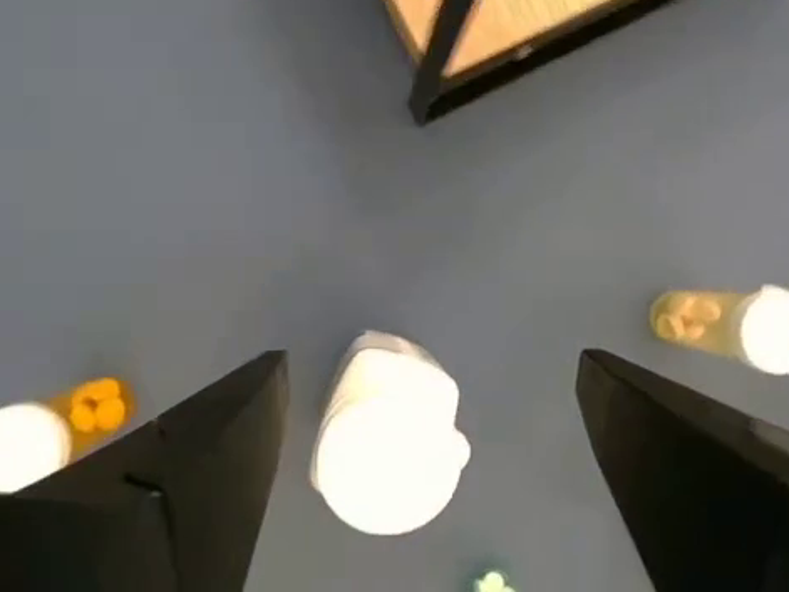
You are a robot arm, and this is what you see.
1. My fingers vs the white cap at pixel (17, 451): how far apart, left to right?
Best guess: 4.7 in left.
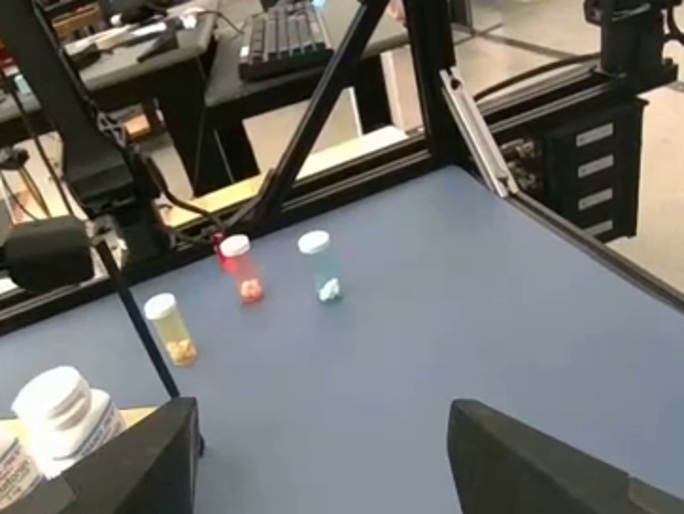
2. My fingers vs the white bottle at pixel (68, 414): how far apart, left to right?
Best guess: 4.7 in left.
